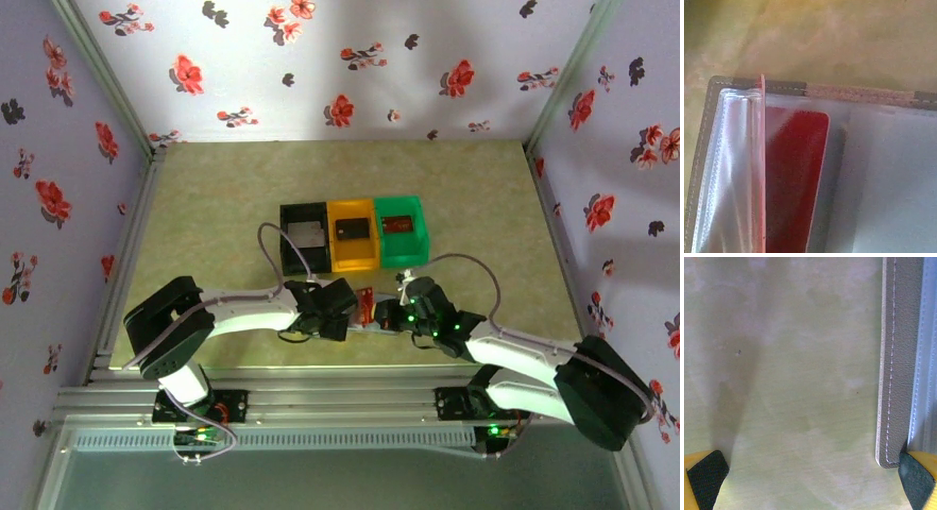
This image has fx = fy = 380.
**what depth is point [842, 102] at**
The depth of point [842, 102] is 5.5 inches.

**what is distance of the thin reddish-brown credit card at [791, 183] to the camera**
The camera sees the thin reddish-brown credit card at [791, 183] at a depth of 5.5 inches.

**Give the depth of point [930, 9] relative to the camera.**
The picture puts point [930, 9] at a depth of 5.2 inches.

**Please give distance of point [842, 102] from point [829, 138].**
Going straight from point [842, 102] to point [829, 138] covers 0.5 inches.

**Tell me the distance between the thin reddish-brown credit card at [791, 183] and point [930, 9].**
The straight-line distance between the thin reddish-brown credit card at [791, 183] and point [930, 9] is 2.9 inches.

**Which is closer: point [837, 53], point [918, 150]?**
The nearer to the camera, of point [837, 53] and point [918, 150], is point [918, 150].

